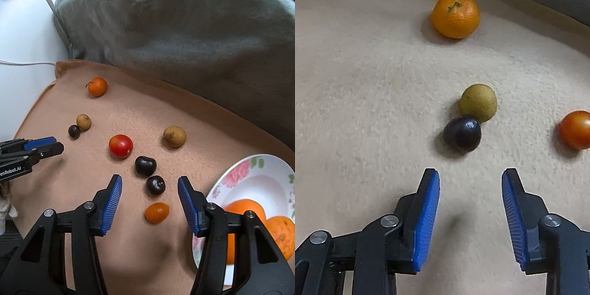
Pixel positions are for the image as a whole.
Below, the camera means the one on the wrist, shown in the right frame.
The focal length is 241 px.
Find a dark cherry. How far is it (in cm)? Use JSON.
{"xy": [461, 134], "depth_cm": 13.8}
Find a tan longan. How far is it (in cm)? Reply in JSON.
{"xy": [477, 102], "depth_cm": 14.4}
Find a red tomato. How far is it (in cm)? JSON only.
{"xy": [579, 129], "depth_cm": 16.3}
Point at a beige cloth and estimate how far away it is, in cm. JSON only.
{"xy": [318, 96], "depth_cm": 13.0}
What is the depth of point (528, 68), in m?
0.193
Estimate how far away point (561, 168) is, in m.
0.170
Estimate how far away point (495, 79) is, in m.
0.179
